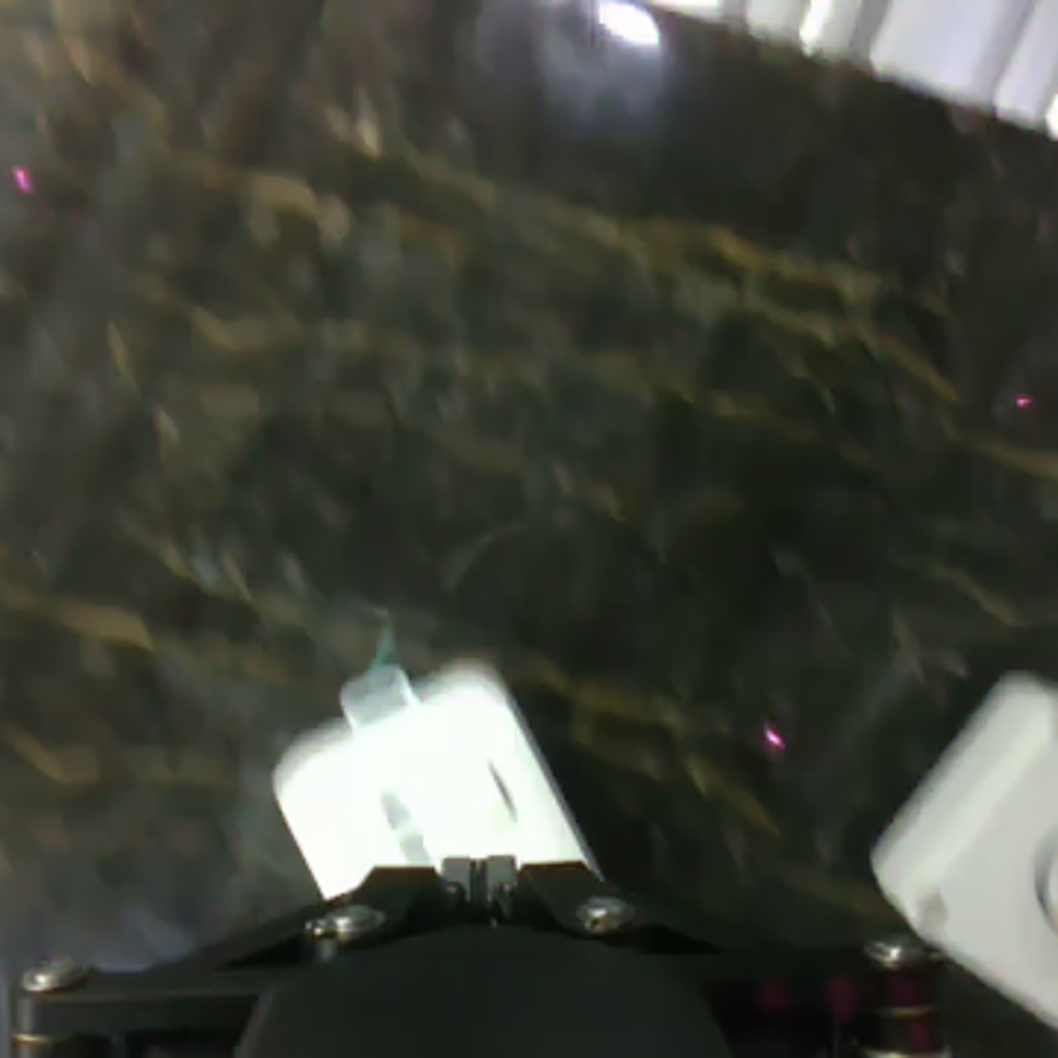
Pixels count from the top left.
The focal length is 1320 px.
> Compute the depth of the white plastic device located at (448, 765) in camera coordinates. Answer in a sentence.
The distance from the camera to the white plastic device located at (448, 765) comes out to 37.8 cm.
